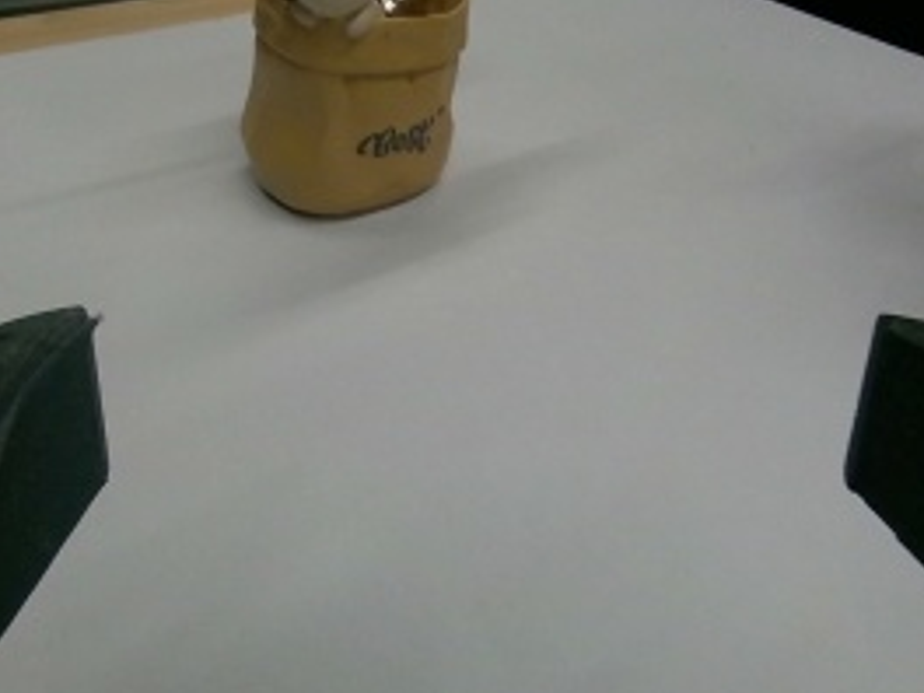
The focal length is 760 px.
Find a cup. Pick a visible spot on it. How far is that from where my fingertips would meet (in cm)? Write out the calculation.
Where the fingertips would meet: at (465, 349), depth ≈ 11.4 cm
Cup: at (351, 120), depth ≈ 26.7 cm
Ahead = object depth - fingertip depth = 26.7 - 11.4 = 15.3 cm
Right of the fingertips ≈ -2.7 cm
Down from the fingertips ≈ -7.0 cm
Total distance = √(ahead² + right² + down²) = √(15.3² + (-2.7)² + (-7.0)²) = 17.0 cm
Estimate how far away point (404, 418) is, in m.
0.223
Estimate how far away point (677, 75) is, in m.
0.441
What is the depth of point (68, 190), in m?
0.292
